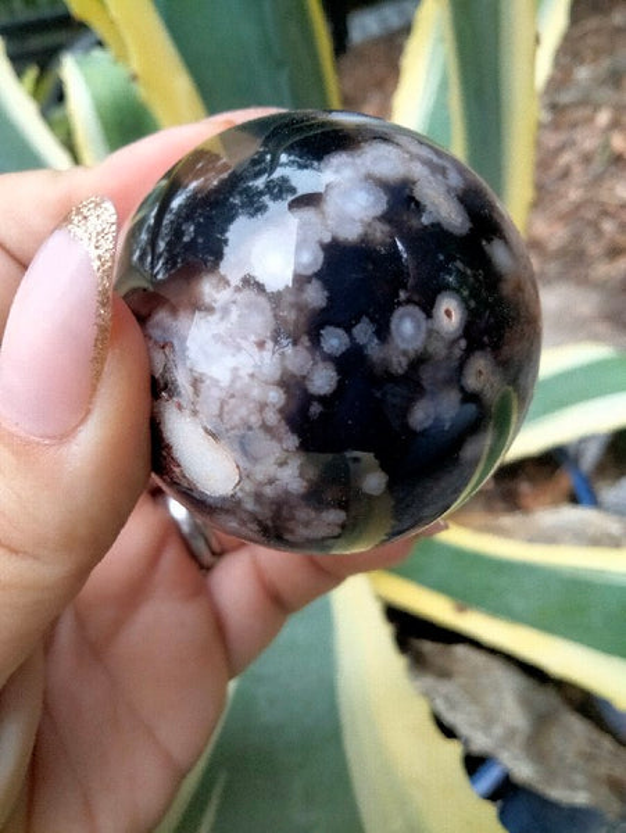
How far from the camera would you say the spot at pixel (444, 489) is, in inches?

7.5 inches.

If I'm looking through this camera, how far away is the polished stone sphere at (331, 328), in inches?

That's 7.1 inches.

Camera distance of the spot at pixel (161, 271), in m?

Its depth is about 0.188 meters.

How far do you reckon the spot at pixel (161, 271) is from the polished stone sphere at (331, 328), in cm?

Just about 2.5 centimeters.

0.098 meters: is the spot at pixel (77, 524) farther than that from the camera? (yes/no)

yes

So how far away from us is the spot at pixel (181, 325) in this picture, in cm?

Around 18.6 centimeters.

